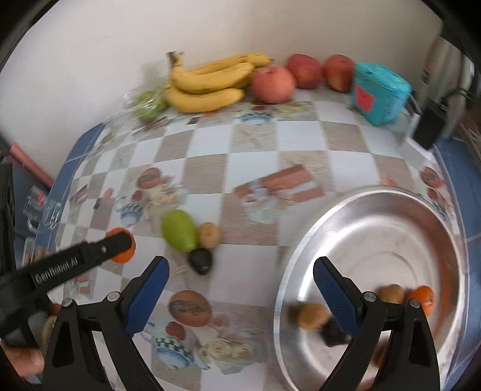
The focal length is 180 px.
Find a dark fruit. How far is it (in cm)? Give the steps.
Pixel: (199, 258)
Edges: (192, 250), (210, 269)
Span in the image = √((210 - 192)² + (269 - 250)²) = 26 px
Real span ≈ 2.5 cm
Distance = focal length · real span / span in the image = 180 · 2.5 / 26 = 17.3 cm
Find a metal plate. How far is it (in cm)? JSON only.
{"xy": [381, 235], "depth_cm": 15.3}
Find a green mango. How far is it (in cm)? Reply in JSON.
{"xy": [177, 227], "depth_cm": 17.7}
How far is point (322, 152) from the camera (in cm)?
21.3
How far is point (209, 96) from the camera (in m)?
0.279
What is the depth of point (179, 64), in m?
0.275
